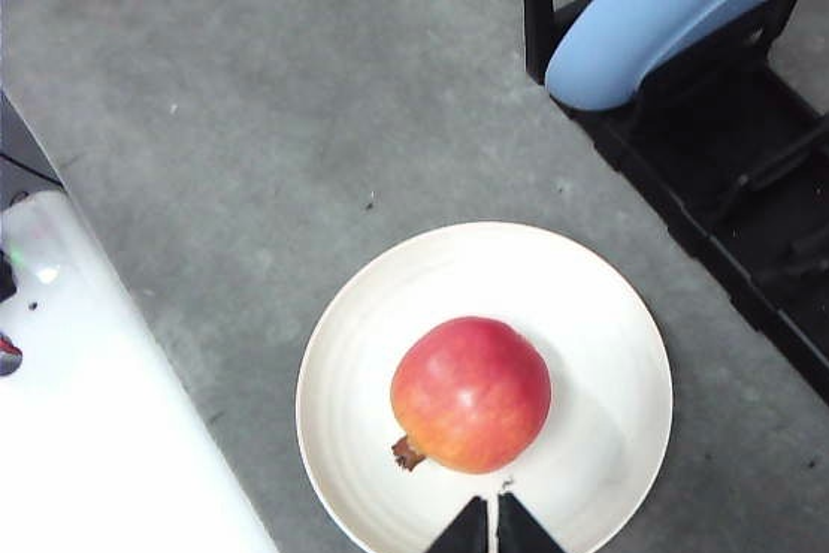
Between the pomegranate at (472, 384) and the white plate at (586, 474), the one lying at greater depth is the white plate.
